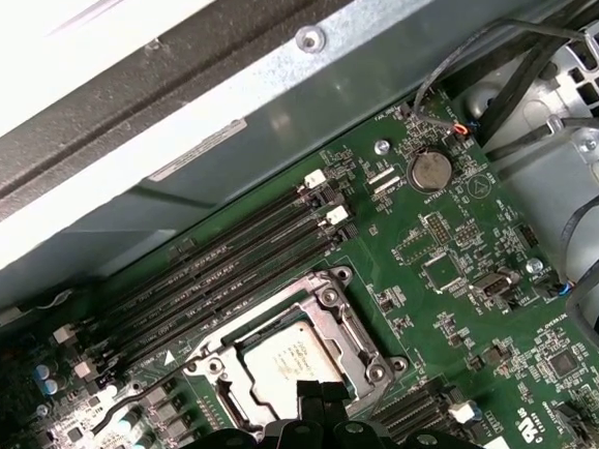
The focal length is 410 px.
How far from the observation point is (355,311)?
216mm

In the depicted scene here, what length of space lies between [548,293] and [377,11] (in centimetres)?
19.1

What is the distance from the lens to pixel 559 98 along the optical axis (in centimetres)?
23.2

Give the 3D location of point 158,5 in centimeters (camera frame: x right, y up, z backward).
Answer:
(-8.4, 13.1, -24.0)

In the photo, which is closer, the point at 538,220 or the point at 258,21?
the point at 258,21

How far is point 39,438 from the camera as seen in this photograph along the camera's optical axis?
21.7 centimetres

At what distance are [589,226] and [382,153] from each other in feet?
0.41

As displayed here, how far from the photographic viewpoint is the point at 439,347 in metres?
0.21

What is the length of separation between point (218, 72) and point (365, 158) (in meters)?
0.16

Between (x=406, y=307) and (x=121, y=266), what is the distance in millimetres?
151

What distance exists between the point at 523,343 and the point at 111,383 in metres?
0.22

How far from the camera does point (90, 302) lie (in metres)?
0.22

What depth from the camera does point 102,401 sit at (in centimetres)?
21.6

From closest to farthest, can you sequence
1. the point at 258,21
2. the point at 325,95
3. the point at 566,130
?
the point at 258,21 → the point at 325,95 → the point at 566,130

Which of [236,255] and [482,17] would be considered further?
[236,255]

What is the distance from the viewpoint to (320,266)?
8.47 inches

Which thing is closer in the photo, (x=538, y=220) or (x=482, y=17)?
(x=482, y=17)

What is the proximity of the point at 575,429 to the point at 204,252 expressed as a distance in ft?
0.69

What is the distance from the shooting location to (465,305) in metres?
0.21

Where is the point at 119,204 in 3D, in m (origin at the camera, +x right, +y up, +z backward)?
(-0.051, 0.006, -0.114)

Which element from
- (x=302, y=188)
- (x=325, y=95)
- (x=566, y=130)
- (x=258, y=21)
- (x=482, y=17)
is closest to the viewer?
(x=258, y=21)

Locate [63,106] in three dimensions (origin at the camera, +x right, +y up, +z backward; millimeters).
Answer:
(-39, 19, -66)

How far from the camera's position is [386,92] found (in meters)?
0.19
